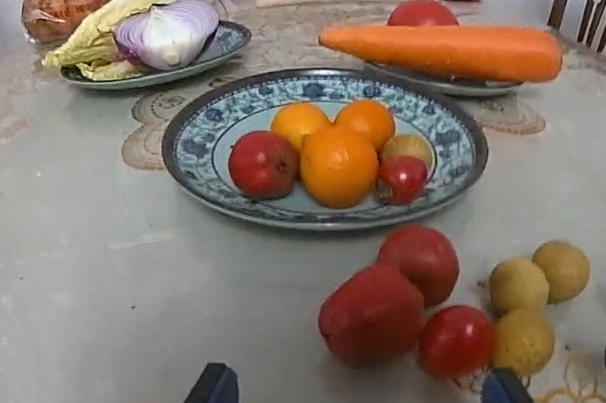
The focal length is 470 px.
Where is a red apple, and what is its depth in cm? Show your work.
Location: (264, 164)
Opposite edges: (227, 164), (298, 164)
Size in the image = 298 − 227 = 71 px
True size ≈ 3.2 cm
Distance = focal length × true size ÷ size in the image = 470 × 3.2 ÷ 71 = 21.2 cm
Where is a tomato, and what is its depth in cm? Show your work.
Location: (458, 335)
Opposite edges: (419, 342), (493, 342)
Size in the image = 493 − 419 = 74 px
True size ≈ 2.4 cm
Distance = focal length × true size ÷ size in the image = 470 × 2.4 ÷ 74 = 15.2 cm
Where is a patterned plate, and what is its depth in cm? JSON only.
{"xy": [196, 143], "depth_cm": 24.4}
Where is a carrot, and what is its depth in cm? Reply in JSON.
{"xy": [442, 51], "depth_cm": 31.2}
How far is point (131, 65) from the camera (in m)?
0.318
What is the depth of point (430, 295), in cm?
16.7
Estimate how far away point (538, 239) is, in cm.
21.8
